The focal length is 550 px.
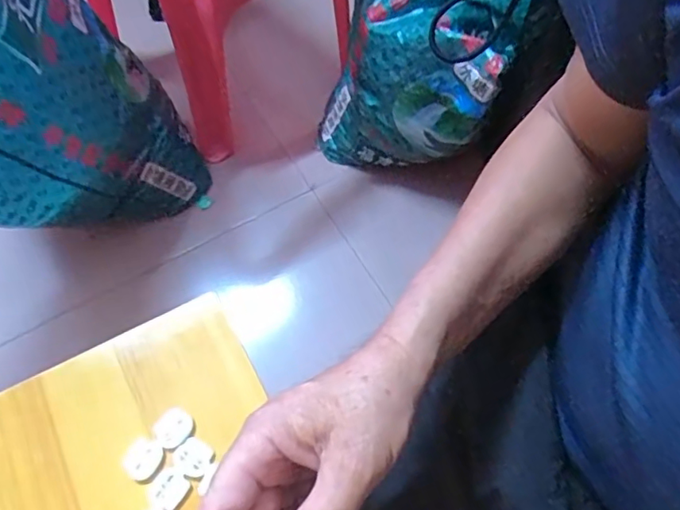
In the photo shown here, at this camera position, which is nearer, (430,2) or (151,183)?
(430,2)

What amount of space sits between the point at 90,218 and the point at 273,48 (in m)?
0.474

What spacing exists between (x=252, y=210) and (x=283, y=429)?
0.757 meters

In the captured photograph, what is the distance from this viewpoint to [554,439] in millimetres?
372

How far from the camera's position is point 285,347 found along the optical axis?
1.020m

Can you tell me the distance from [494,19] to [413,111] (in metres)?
0.171

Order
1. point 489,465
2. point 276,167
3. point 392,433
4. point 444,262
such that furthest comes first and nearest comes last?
point 276,167 > point 489,465 > point 444,262 > point 392,433

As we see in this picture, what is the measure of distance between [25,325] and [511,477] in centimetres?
81.7

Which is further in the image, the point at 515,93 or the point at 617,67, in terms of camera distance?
the point at 515,93

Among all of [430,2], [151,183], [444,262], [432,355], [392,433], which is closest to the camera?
[392,433]

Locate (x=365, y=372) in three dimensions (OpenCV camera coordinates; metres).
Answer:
(0.013, 0.060, 0.284)

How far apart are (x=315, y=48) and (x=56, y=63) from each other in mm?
578

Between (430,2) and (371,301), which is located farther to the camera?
(371,301)

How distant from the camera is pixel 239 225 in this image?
0.984m

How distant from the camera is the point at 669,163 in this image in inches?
9.59

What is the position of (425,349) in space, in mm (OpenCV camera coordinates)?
(46, 51, 294)

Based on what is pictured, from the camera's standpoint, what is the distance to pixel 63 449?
1.119ft

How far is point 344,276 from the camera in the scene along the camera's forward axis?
3.365 feet

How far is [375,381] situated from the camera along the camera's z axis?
0.279 meters

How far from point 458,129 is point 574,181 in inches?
19.67

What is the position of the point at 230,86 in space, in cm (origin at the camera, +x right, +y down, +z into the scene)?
(-22.5, -34.8, 115.0)

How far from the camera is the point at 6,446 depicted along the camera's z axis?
13.38 inches

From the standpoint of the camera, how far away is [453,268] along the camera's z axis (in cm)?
32.3
